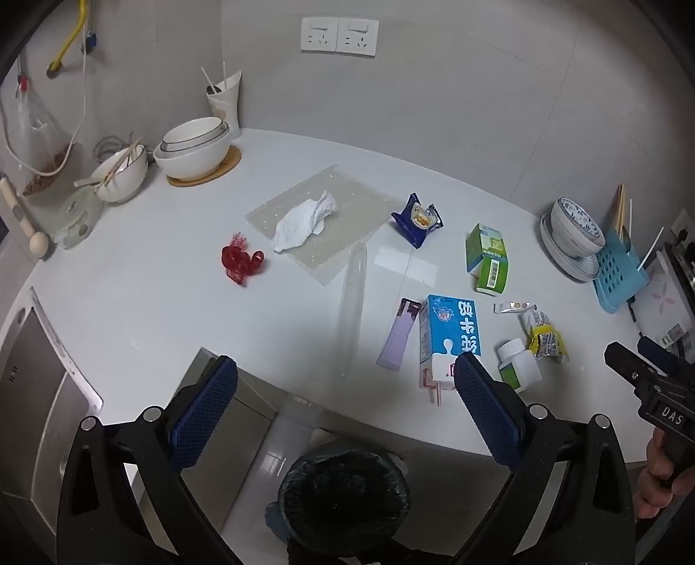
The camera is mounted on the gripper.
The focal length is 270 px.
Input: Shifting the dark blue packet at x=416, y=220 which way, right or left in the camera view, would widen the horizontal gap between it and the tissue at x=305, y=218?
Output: right
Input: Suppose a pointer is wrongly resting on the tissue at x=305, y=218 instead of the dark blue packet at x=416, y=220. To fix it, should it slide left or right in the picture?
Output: right
